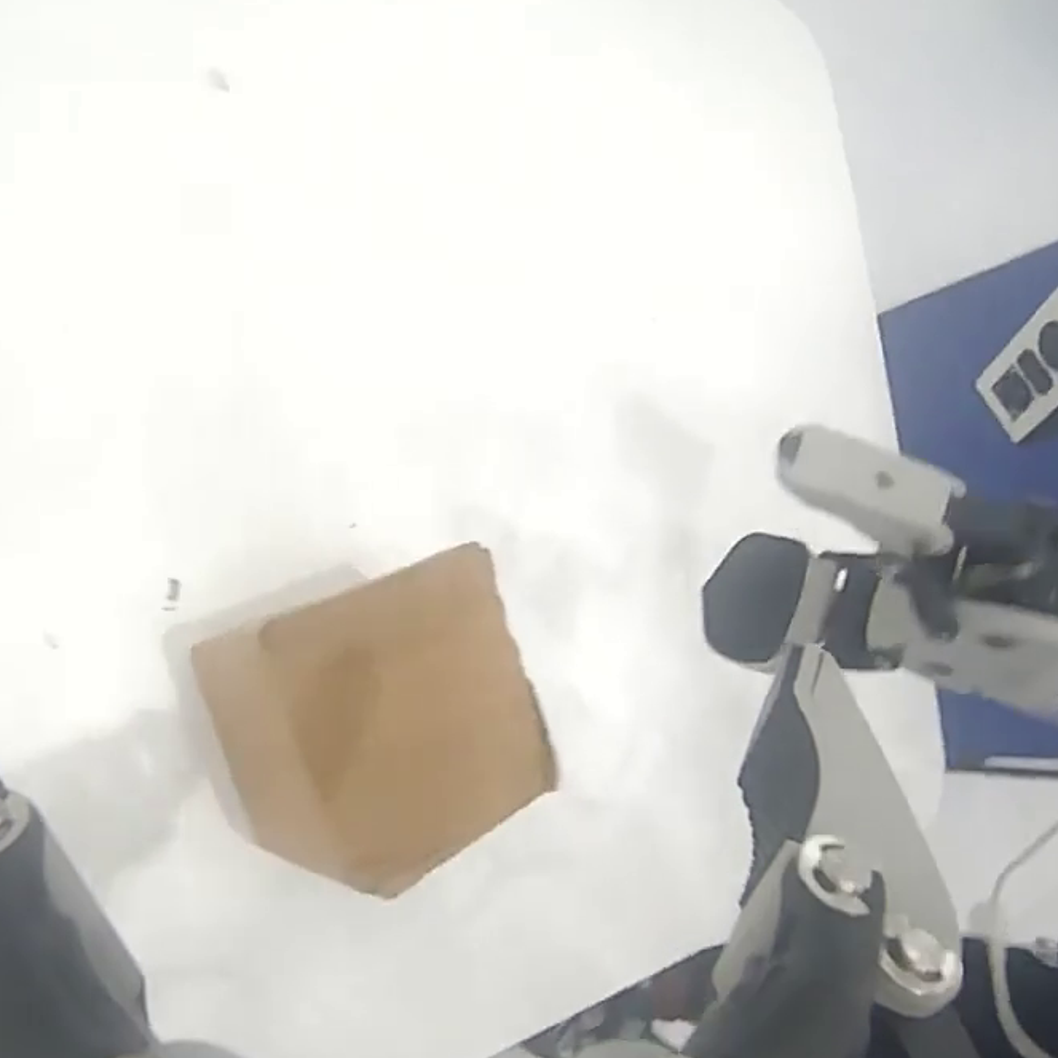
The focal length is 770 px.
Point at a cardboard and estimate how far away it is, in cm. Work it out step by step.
Position in the image: (380, 731)
Opposite edges: (334, 597), (434, 867)
Size in the image = √((434 − 334)² + (867 − 597)²) = 288 px
Physical size ≈ 8.2 cm
Depth = focal length × physical size / size in the image = 770 × 8.2 / 288 = 21.9 cm
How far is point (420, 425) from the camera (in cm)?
33.4
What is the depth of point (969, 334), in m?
0.613
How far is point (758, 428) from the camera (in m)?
0.458
